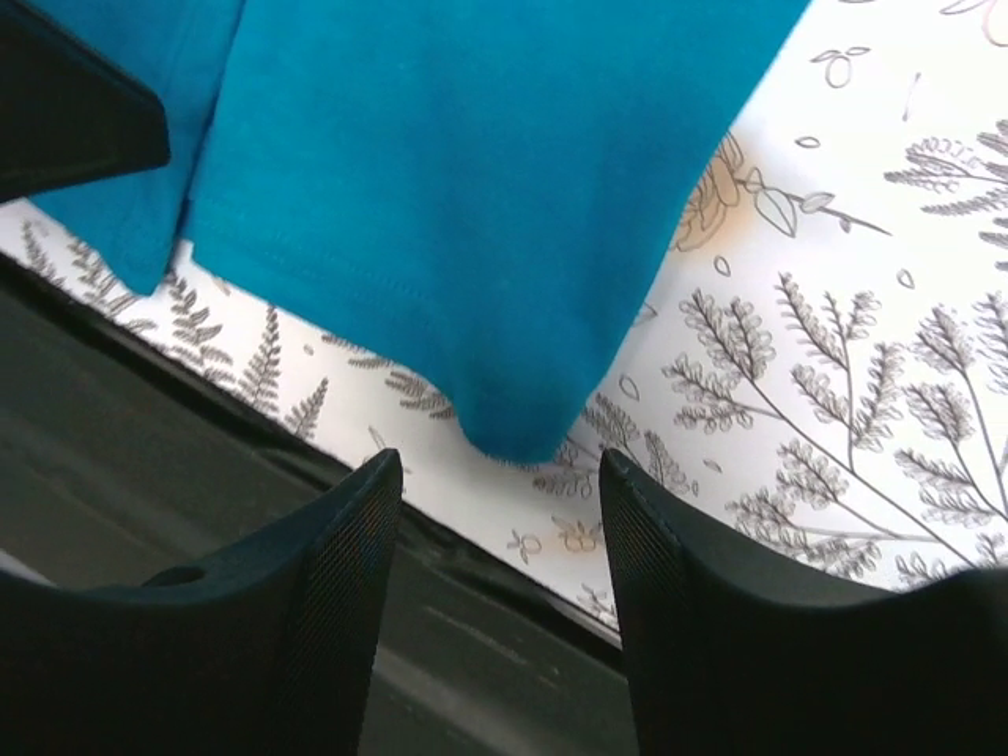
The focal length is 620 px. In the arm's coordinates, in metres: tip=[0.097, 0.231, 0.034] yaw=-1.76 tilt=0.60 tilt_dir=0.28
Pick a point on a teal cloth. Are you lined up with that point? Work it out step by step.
Teal cloth: at (452, 181)
Where the gripper would land if it went straight down: (517, 438)
Error right in the picture ≈ -0.016 m
Error up in the picture ≈ 0.064 m
Picture right, in the arm's axes = (cos(yaw), sin(yaw)) = (cos(-1.76), sin(-1.76)) = (-0.188, -0.982)
Picture up, in the arm's axes = (-sin(yaw), cos(yaw)) = (0.982, -0.188)
Move = error right × picture right + error up × picture up = -0.016 × (-0.188, -0.982) + 0.064 × (0.982, -0.188) = (0.066, 0.004) m
Goal = tip + move = (0.097, 0.231) + (0.066, 0.004) = (0.163, 0.235) m
Length of the move = √(0.066² + 0.004²) = 0.066 m
Lined up (within 0.02 m)? 0.066 ≥ 0.02, so no
